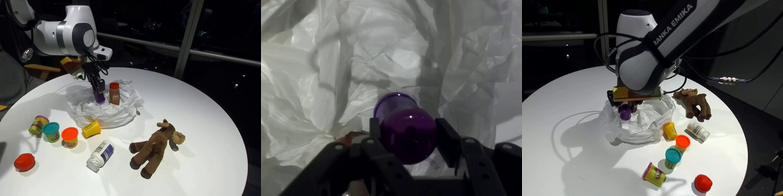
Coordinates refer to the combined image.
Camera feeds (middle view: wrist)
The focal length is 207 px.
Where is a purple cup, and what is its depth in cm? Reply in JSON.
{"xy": [409, 133], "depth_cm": 15.0}
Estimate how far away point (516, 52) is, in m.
0.141
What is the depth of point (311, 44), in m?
0.185
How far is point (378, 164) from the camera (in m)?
0.095
